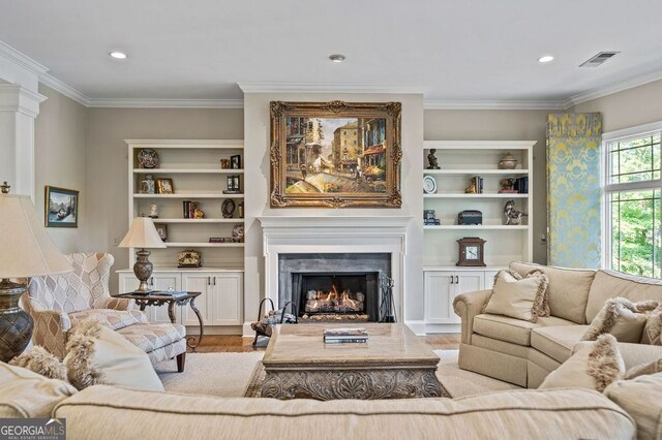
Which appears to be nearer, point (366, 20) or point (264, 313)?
point (366, 20)

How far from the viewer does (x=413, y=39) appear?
148 inches

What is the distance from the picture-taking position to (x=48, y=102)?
15.7 ft

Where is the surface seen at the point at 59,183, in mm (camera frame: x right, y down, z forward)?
(-3037, -411, 4957)

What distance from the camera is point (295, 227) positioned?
4.96 m

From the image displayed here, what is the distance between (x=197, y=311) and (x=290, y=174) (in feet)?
5.88

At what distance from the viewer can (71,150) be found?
5207 mm

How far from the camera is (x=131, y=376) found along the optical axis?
1323mm

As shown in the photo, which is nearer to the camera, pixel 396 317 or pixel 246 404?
pixel 246 404

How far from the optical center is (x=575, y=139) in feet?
17.4

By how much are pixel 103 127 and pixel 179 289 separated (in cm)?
229

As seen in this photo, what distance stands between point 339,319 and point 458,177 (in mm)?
2382

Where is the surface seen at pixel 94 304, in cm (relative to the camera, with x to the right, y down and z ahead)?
(-216, 77, 405)

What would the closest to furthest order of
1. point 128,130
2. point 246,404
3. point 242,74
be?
point 246,404 → point 242,74 → point 128,130

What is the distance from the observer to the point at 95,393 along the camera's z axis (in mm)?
945

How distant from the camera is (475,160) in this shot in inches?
225

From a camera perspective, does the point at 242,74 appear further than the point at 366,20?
Yes

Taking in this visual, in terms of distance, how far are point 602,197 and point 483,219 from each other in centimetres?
139

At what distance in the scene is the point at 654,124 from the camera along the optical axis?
4.64 meters

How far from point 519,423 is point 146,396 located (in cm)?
77

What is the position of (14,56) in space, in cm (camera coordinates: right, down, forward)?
(-289, -150, 405)

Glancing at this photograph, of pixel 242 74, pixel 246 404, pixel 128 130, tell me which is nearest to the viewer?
pixel 246 404

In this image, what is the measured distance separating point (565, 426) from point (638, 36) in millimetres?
4055
